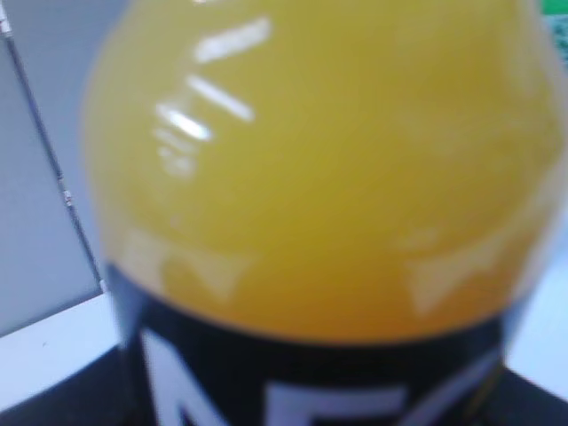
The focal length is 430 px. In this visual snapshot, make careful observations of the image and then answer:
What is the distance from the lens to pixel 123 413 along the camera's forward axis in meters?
0.06

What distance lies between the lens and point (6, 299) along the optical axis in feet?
0.93

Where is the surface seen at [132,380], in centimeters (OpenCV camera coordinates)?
(-2.6, 3.0, 7.3)

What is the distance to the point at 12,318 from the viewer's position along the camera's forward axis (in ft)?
0.95

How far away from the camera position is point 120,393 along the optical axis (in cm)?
6.9

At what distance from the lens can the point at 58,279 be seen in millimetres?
292

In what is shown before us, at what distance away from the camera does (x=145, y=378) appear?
0.248 ft

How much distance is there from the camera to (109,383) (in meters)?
0.07

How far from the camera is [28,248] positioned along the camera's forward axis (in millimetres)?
279

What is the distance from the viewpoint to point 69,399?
6.7 cm
